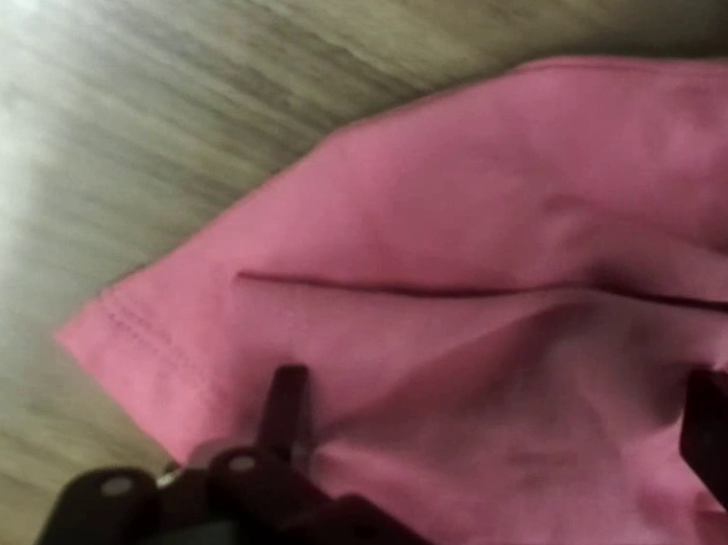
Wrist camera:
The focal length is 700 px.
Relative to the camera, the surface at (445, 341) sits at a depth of 158 mm.
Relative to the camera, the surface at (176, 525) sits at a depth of 107 mm.
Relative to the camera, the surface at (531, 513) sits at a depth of 160 mm.
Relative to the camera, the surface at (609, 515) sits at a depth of 161 mm.
